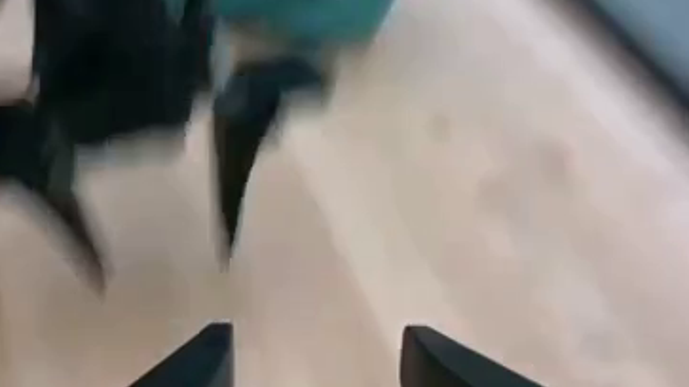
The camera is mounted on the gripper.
does the surface at [297, 323] sit further than 20 in away from the lens
Reply YES or NO.
NO
Determine the distance from the surface at [145, 160] to the surface at [297, 323].
5.7 in
In this image, is the surface at [365, 175] over 10 in away from the camera? Reply YES or NO.
YES
Check if the surface at [623, 251] is closer to camera than the surface at [236, 272]. Reply YES or NO.
NO
How far does the camera sit from the surface at [376, 179]?
16.1 in
From the camera's point of view, which is nearer: the surface at [247, 23] or the surface at [145, 160]?
the surface at [145, 160]
Can you measure the surface at [376, 179] to the surface at [365, 175]?
0.3 in
Distance, the surface at [236, 272] to the surface at [623, 251]?
9.7 in
